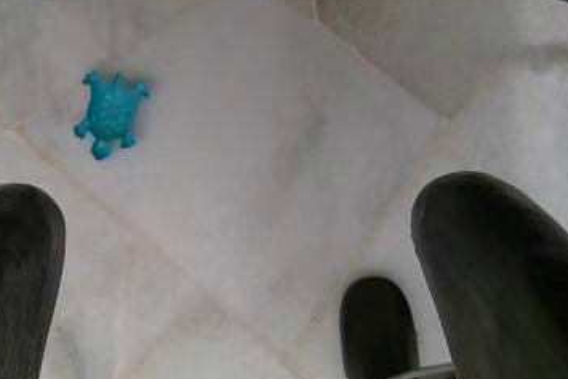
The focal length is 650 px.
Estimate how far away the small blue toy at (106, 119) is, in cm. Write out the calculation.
Physical size ≈ 8.9 cm
Edge pixels: (95, 156), (120, 76)
Apparent size = √((120 − 95)² + (156 − 76)²) = 84 px
Depth = focal length × physical size / apparent size = 650 × 8.9 / 84 = 68.9 cm
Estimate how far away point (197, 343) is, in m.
0.663
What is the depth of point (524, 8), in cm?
66.4
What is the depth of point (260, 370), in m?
0.653
